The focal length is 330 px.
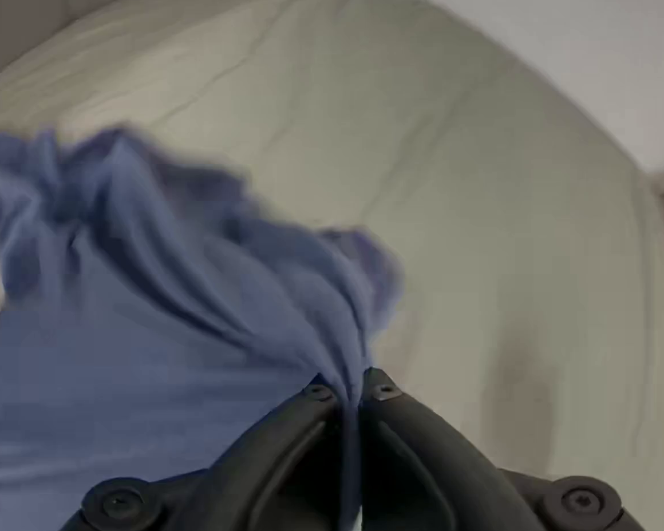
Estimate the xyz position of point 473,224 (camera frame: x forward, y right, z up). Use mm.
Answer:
(326, 152, 43)

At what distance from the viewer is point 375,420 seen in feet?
0.270

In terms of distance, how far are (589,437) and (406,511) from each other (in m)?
0.364

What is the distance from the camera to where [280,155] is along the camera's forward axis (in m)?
0.290

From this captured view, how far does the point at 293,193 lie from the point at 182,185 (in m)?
0.095

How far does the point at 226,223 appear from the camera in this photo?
0.234 metres

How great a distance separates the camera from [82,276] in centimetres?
19.2

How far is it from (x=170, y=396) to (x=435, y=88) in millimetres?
497

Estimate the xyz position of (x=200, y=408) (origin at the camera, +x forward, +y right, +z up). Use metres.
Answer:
(0.191, -0.086, -0.095)

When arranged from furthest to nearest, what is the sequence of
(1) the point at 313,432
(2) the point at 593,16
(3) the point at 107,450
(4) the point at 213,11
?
1. (2) the point at 593,16
2. (4) the point at 213,11
3. (3) the point at 107,450
4. (1) the point at 313,432

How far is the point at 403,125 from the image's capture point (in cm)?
36.0

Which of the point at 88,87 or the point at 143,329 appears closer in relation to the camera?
the point at 143,329

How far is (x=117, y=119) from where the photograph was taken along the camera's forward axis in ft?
0.840

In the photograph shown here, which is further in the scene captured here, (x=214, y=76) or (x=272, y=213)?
(x=214, y=76)

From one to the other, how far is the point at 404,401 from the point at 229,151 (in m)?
0.263

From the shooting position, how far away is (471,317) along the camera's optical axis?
280 millimetres

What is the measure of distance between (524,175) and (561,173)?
124 mm

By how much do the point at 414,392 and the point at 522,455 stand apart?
138 mm

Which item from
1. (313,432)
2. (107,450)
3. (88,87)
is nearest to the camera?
(313,432)

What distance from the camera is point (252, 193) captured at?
10.49 inches

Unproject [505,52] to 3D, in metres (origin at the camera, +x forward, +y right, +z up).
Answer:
(0.632, 0.442, 0.540)

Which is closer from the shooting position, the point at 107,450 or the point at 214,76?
the point at 107,450

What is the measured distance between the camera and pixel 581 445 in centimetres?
25.5
